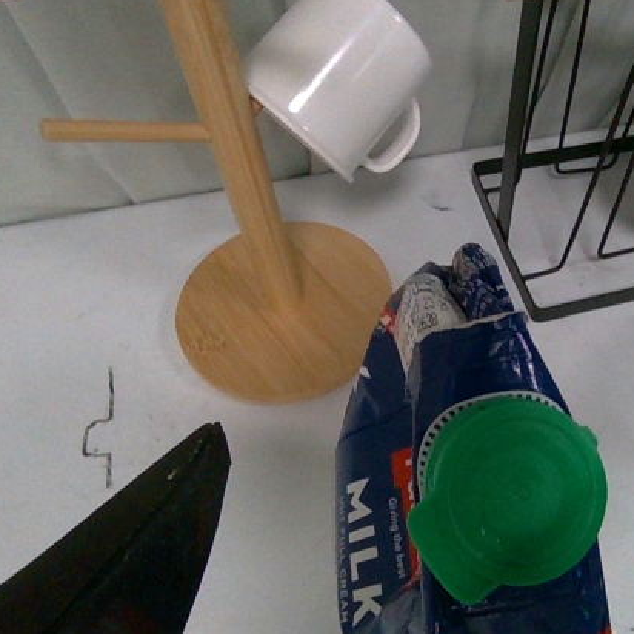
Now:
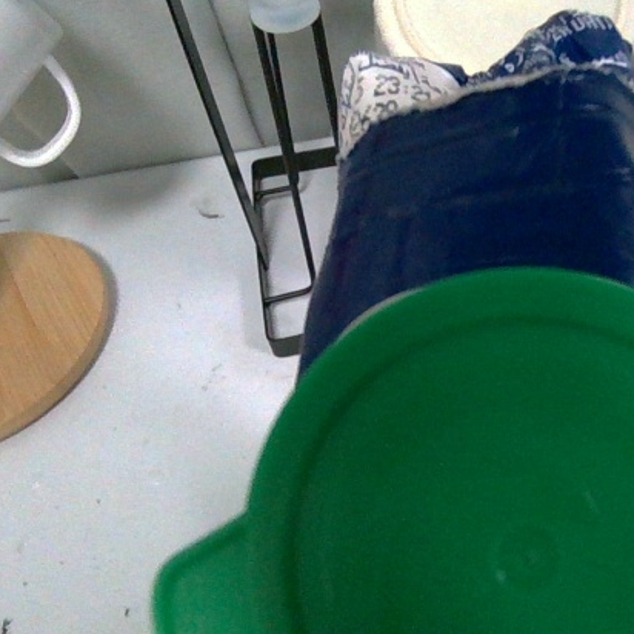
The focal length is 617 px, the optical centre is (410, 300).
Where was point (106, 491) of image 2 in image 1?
hidden
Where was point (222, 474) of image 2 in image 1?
hidden
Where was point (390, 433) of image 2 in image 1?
moved
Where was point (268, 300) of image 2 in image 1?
[521, 278]
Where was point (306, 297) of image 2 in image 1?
[548, 276]
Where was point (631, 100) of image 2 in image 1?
on the gripper
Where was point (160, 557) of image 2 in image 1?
hidden
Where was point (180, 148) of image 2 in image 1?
hidden
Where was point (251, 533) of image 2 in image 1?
on the gripper
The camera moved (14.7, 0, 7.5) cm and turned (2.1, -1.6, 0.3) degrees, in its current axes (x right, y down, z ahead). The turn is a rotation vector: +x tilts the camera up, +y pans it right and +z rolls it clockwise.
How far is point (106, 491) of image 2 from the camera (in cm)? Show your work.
Same point in image 1: hidden, so can't triangulate
Estimated depth ~ 25.0 cm
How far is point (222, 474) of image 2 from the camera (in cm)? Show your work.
Same point in image 1: hidden, so can't triangulate
Estimated depth ~ 25.3 cm
